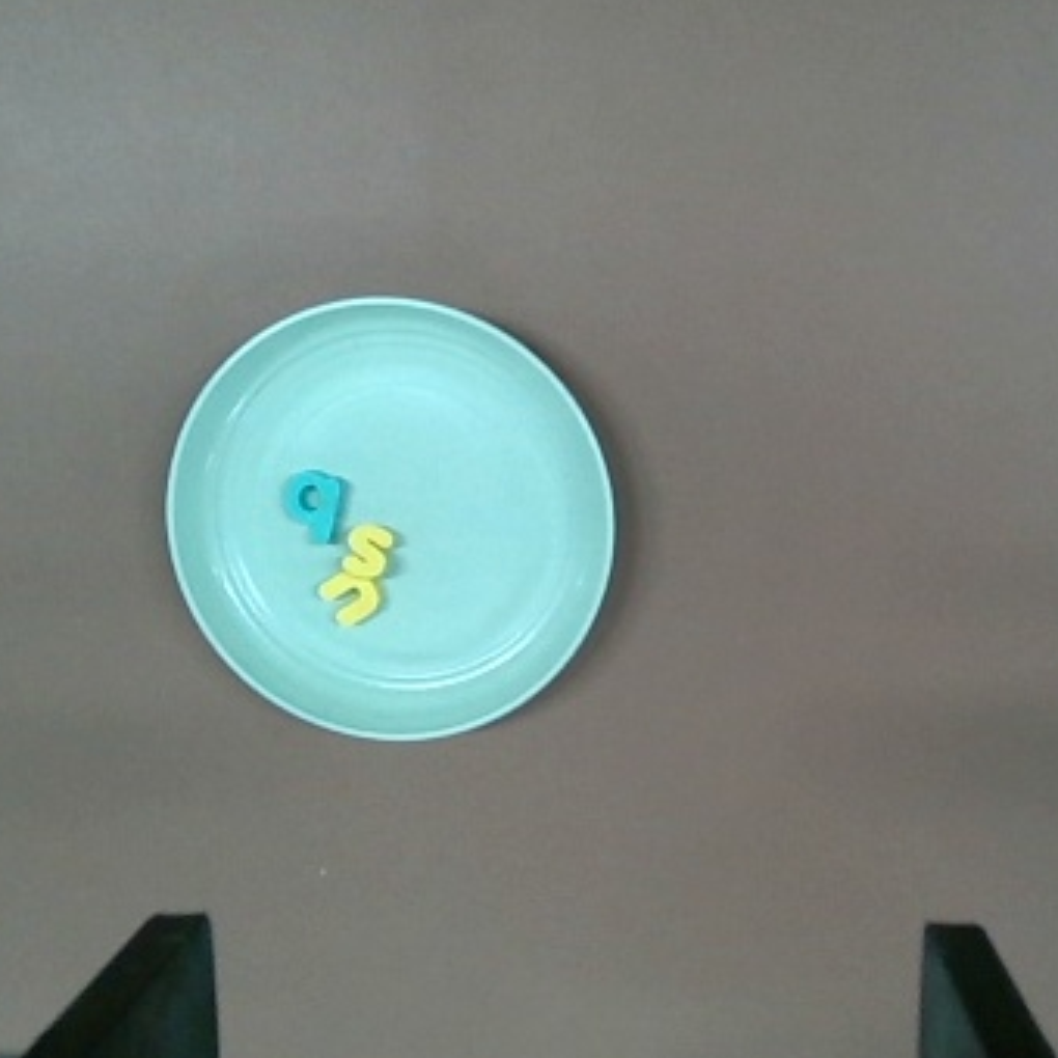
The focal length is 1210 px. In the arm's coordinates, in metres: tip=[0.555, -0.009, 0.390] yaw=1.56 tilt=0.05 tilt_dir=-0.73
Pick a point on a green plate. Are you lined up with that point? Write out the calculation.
Green plate: at (499, 465)
Going straight down, the gripper lands at: (653, 511)
Offset right in the picture: about -0.069 m
Offset up in the picture: about 0.022 m
Picture right, in the arm's axes = (cos(yaw), sin(yaw)) = (cos(1.56), sin(1.56)) = (0.011, 1.000)
Picture up, in the arm's axes = (-sin(yaw), cos(yaw)) = (-1.000, 0.011)
Move = offset right * picture right + offset up * picture up = -0.069 * (0.011, 1.000) + 0.022 * (-1.000, 0.011) = (-0.023, -0.069) m
New position = tip + move = (0.555, -0.009) + (-0.023, -0.069) = (0.532, -0.078) m
Distance to move = sqrt((-0.023)^2 + (-0.069)^2) = 0.073 m
Lined up (within 0.02 m)? 0.073 >= 0.02, so no
